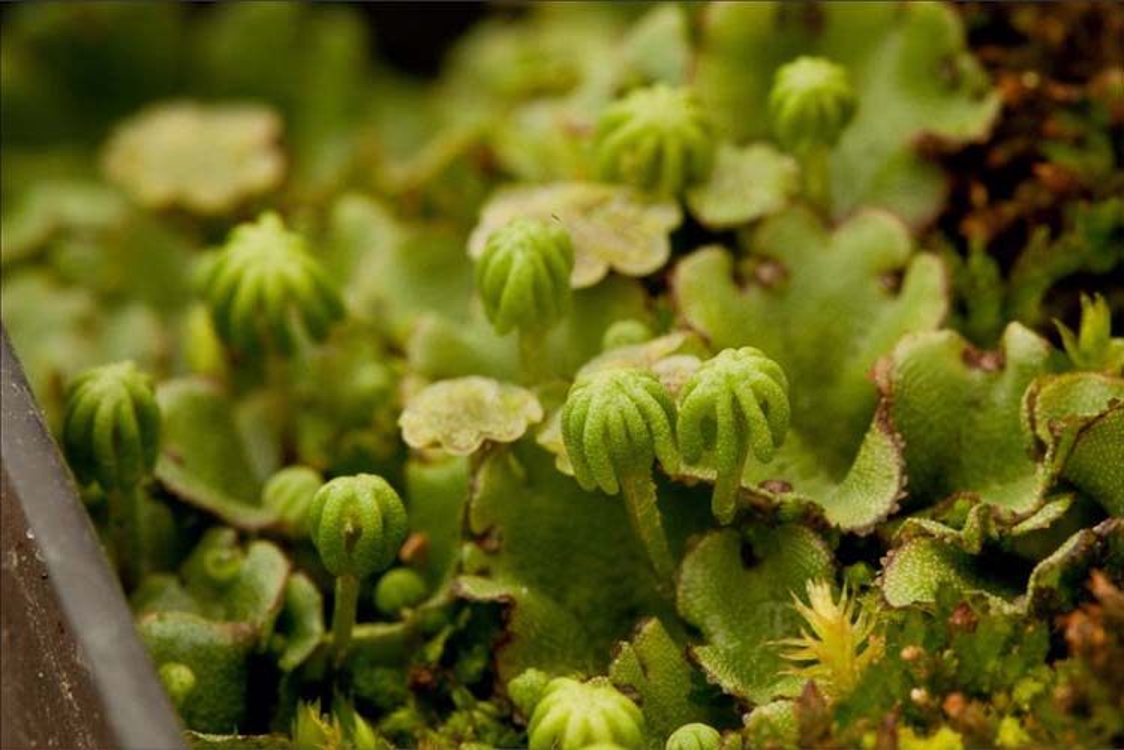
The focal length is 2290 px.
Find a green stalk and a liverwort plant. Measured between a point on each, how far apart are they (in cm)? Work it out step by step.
Green stalk: at (649, 525), depth ≈ 12.0 cm
Liverwort plant: at (114, 449), depth ≈ 12.5 cm
Difference across the image ≈ 2.9 cm
Depth difference = 12.5 − 12.0 = 0.5 cm
Straight-line distance = √(difference across the image² + depth difference²) = √(2.9² + 0.5²) = 2.9 cm
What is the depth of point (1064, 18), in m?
0.145
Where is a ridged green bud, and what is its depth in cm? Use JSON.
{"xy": [733, 417], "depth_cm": 11.4}
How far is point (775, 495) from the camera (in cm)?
11.9
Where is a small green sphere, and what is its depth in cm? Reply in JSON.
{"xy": [269, 290], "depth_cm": 13.3}
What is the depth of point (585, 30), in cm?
17.3
